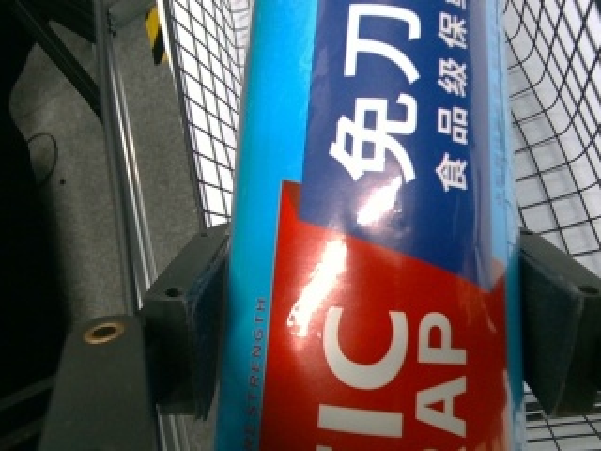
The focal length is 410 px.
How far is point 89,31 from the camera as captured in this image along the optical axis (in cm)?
119.9

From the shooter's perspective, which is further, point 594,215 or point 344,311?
point 594,215

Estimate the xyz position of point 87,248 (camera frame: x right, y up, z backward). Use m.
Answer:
(-0.597, -0.066, -1.168)

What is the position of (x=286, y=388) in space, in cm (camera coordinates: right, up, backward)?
(-0.2, -2.6, -6.5)

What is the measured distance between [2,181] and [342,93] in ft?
4.39

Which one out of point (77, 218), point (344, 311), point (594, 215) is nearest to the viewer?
point (344, 311)

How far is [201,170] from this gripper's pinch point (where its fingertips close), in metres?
0.09

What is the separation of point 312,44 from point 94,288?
1226 millimetres

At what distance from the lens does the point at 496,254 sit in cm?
7.0

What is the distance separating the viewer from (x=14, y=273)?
3.509 feet

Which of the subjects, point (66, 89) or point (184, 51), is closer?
point (184, 51)

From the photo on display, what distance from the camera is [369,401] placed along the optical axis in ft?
0.20

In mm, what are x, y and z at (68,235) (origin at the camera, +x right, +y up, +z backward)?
(-669, -30, -1204)

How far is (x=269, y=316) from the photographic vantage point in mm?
68

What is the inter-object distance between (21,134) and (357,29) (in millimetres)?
1454

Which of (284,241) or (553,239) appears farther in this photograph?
(553,239)

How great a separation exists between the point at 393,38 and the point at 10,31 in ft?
4.82

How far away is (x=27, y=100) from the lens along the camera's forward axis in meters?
1.36

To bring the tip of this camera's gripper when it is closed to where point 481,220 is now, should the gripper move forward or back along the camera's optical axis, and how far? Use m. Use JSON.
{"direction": "back", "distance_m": 0.045}

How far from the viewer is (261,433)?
66 mm

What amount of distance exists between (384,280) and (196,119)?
14.3cm

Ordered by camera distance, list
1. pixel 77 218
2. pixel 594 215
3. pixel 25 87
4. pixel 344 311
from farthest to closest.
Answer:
pixel 25 87, pixel 77 218, pixel 594 215, pixel 344 311

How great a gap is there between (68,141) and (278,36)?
138.9cm

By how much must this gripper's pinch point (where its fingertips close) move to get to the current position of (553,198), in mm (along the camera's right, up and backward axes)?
(97, 20, -61)

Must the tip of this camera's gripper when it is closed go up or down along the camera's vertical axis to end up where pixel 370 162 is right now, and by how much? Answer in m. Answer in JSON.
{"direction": "up", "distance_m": 0.018}

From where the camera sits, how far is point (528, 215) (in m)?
0.18

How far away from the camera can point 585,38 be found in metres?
0.17
